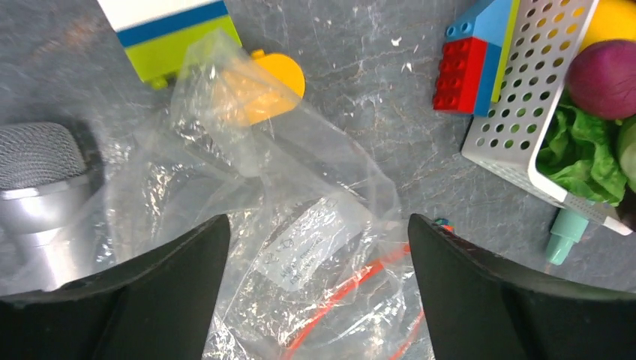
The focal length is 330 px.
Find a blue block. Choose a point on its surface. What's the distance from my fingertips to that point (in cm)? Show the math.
Where the fingertips would meet: at (319, 221), depth ~ 14.9 cm
Blue block: at (482, 22), depth ~ 27.8 cm
Ahead = object depth - fingertip depth = 27.8 - 14.9 = 12.9 cm
Right of the fingertips ~ 14.0 cm
Down from the fingertips ~ -15.5 cm
Straight-line distance = sqrt(ahead**2 + right**2 + down**2) = sqrt(12.9**2 + 14.0**2 + (-15.5)**2) = 24.5 cm
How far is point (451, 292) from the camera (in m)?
0.103
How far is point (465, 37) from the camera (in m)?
0.282
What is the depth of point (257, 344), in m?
0.274
